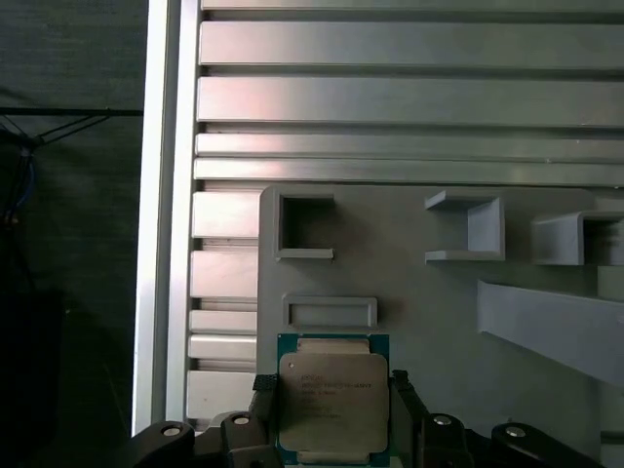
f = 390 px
- estimated depth of the cpu at <333, 395>: 0.150 m.
- camera-to-grey tray at <409, 293> distance: 0.248 m.
- point-to-point distance the grey tray at <409, 293>–the cpu at <333, 395>: 0.115 m.
- lens-to-pixel <502, 352> distance: 0.245 m.
- line length pixel <229, 52> to pixel <543, 259>: 0.247 m.
- pixel <454, 255> depth: 0.210 m.
